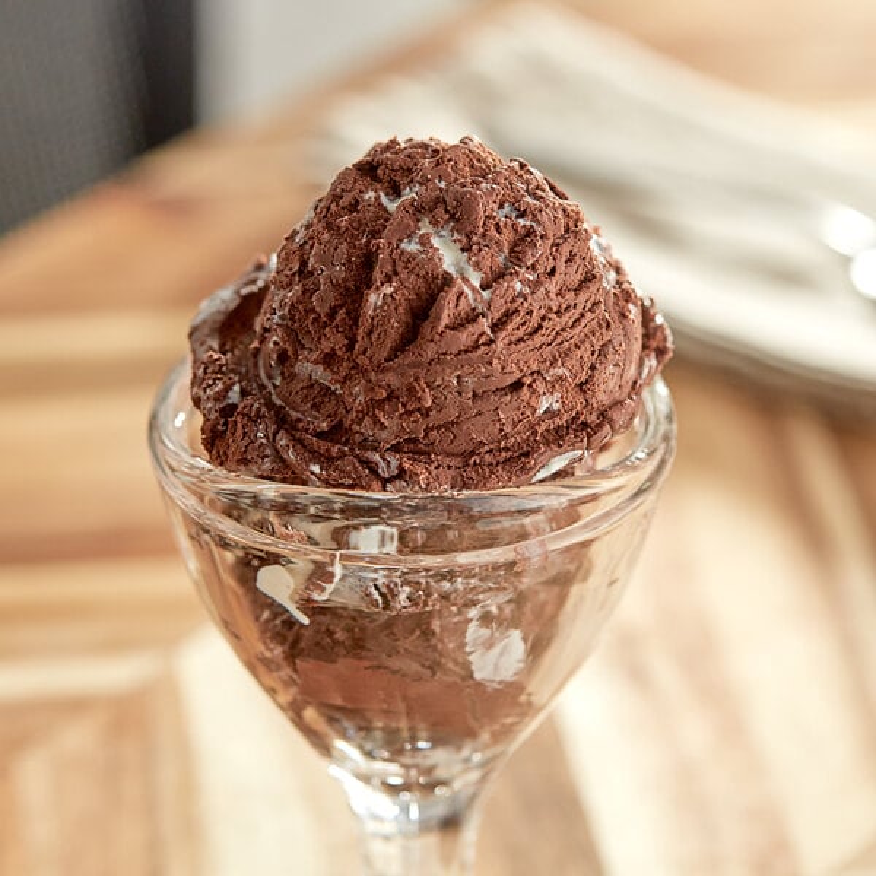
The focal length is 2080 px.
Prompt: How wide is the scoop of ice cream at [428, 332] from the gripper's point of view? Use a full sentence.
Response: Side to side, the width of the scoop of ice cream at [428, 332] is about 7.7 centimetres.

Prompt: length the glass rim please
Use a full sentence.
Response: Lengthwise, the glass rim comes in at around 8.9 centimetres.

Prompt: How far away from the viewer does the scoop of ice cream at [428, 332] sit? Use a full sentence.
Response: The scoop of ice cream at [428, 332] appears at a camera distance of 34.8 centimetres.

